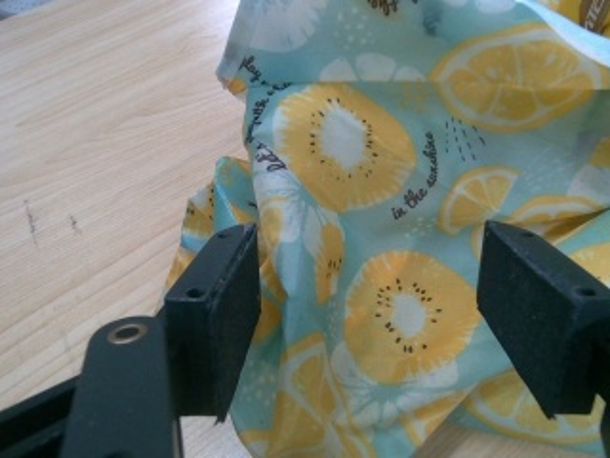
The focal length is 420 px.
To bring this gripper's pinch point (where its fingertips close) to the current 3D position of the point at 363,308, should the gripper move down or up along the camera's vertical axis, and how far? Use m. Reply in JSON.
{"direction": "down", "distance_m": 0.020}

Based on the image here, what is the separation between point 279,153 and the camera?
4.69 inches

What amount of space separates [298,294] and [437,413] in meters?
0.058

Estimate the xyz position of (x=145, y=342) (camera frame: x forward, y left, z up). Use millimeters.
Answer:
(63, 24, -17)

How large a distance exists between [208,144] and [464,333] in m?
0.187

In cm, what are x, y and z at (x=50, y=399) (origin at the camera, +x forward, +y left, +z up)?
(6.4, 3.8, -2.6)

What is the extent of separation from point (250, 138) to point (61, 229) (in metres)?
0.162

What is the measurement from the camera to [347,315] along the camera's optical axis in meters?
0.144

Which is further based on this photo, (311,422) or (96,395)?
(311,422)

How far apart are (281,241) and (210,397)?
4.0 centimetres

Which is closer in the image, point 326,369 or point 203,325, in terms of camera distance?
point 203,325

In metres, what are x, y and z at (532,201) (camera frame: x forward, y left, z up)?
(0.143, -0.081, 0.010)

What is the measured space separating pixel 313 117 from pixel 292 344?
0.241ft

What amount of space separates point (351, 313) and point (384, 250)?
2.6 centimetres

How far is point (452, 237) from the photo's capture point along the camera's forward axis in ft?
0.488

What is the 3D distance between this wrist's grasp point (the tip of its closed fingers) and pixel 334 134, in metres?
0.046

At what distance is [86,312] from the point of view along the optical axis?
0.650 feet

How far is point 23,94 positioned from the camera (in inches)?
12.58

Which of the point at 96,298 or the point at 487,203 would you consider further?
the point at 96,298

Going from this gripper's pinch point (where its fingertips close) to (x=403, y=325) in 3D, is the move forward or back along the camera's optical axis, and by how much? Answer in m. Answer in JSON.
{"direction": "forward", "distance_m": 0.031}

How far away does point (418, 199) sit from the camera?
0.148m

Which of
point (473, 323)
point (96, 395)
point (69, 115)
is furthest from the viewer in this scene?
point (69, 115)

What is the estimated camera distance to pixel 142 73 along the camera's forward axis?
0.314 metres

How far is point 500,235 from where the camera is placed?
0.089 meters

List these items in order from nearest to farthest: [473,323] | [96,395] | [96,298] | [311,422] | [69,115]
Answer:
[96,395] → [311,422] → [473,323] → [96,298] → [69,115]

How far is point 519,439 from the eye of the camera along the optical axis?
0.428 feet

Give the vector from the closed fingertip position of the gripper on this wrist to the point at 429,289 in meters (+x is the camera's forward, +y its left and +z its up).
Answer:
(0.030, -0.028, -0.014)
